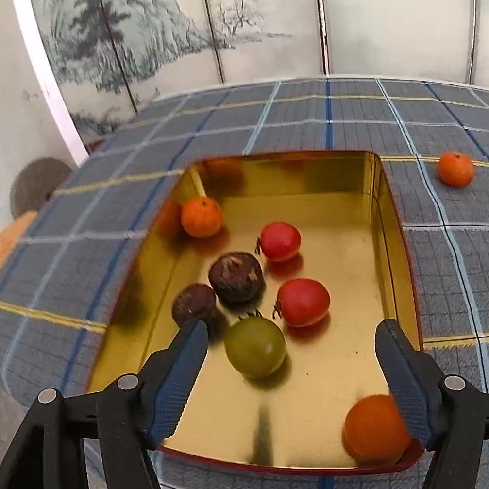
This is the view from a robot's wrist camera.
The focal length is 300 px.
How wide does the hand have to open to take the big orange fruit at pixel (200, 213) (cm)? Answer in JSON. Answer: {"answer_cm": 3.6}
camera to the green fruit at pixel (254, 343) distance pls
In cm, please. Answer in JSON. Answer: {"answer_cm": 15.6}
Using depth, how far is the gold tin tray at pixel (284, 421) from the green fruit at pixel (254, 343) (cm)? Answer in JSON. Answer: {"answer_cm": 5.2}
